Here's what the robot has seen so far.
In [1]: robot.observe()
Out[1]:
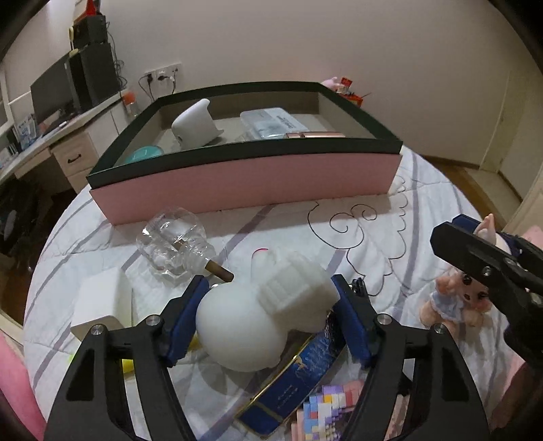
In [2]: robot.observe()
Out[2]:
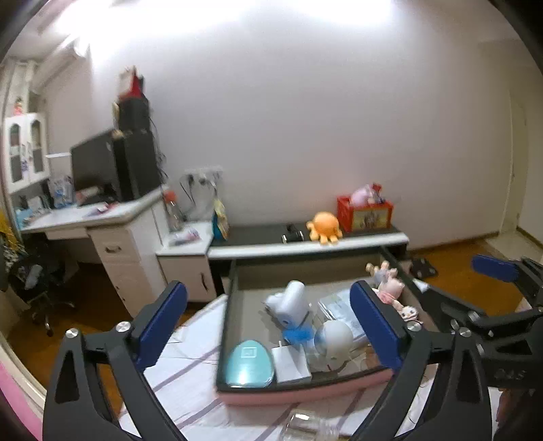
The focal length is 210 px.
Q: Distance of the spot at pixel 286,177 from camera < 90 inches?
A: yes
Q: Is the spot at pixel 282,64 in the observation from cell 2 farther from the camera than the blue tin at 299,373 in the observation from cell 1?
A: yes
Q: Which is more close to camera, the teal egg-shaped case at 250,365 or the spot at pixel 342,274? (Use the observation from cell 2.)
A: the teal egg-shaped case at 250,365
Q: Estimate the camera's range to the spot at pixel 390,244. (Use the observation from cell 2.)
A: 39.8 inches
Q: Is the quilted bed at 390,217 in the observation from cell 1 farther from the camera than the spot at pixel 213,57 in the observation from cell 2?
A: no
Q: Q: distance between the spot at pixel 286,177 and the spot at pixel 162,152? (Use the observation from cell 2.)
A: 31.9 inches
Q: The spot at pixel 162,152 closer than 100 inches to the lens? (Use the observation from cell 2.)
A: yes
